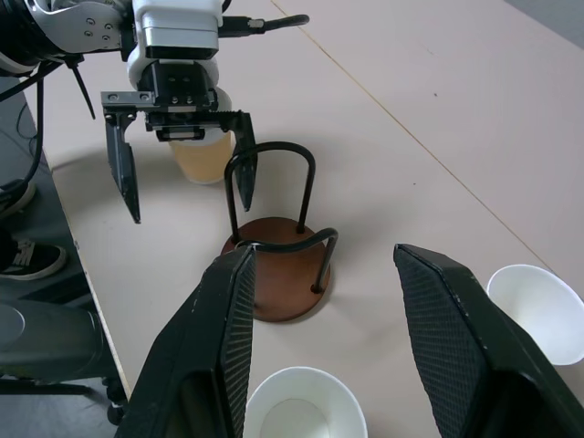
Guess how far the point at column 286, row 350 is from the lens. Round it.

About 30 cm

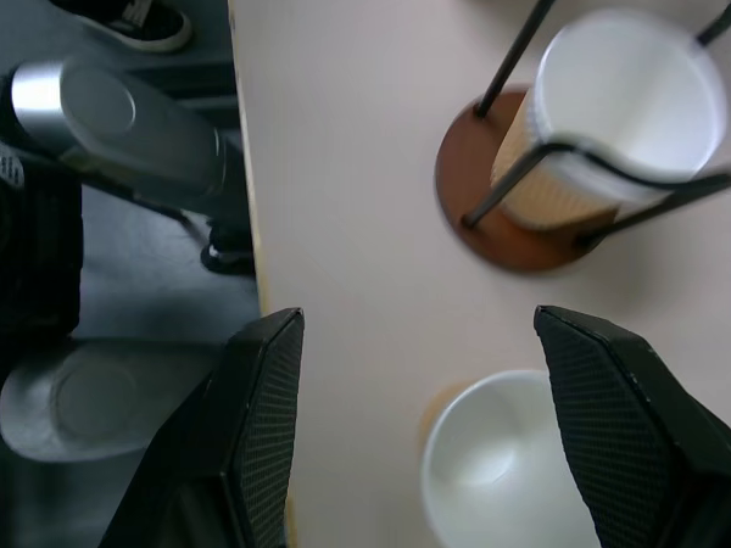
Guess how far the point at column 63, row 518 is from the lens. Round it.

About 89 cm

